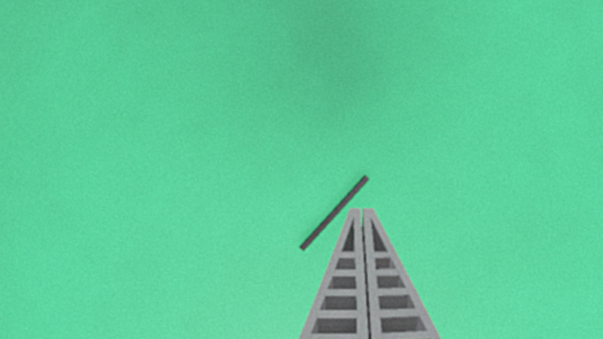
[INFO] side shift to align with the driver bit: left: 1.0 centimetres
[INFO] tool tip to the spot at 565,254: 13.3 centimetres
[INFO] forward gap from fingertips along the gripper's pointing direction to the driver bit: 3.5 centimetres
